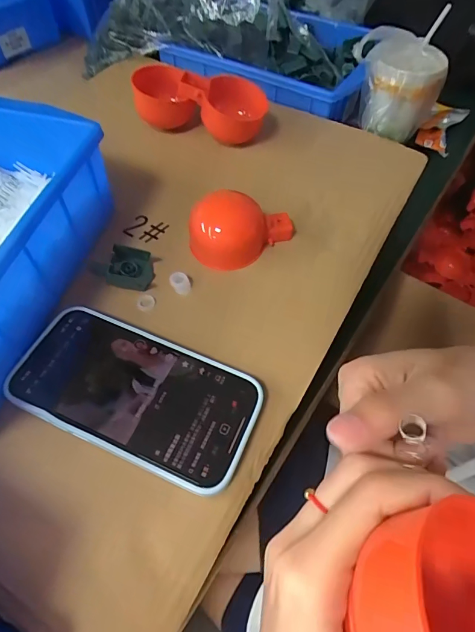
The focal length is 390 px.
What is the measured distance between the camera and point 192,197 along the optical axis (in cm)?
35.5

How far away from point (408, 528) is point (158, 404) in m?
0.151

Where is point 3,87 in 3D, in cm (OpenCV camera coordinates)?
(-42.7, -41.7, 71.5)

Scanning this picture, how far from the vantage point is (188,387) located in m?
0.244

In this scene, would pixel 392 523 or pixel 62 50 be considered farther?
pixel 62 50

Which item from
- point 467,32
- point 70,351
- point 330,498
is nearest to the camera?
point 330,498

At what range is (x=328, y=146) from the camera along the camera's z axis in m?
0.393

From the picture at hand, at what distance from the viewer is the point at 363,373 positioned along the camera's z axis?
18.7cm

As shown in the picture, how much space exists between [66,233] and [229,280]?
0.402ft

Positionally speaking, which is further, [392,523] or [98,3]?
[98,3]

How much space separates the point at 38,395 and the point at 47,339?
3.9cm

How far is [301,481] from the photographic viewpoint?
0.395m

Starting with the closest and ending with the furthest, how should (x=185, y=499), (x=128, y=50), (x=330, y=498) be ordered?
(x=330, y=498), (x=185, y=499), (x=128, y=50)

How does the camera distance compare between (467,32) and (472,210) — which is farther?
(472,210)

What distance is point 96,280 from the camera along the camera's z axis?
289 mm

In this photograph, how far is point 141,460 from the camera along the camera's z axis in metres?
0.219

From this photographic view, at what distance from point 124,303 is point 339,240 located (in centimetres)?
18.8

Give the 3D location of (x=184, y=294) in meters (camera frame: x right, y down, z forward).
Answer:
(-0.040, -0.016, 0.297)

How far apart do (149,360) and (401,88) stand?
371mm

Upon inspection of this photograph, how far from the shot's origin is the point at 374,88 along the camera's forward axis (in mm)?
398

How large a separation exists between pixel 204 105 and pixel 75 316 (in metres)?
0.231

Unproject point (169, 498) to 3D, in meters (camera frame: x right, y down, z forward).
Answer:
(-0.038, 0.101, 0.218)

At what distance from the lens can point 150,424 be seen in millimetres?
230
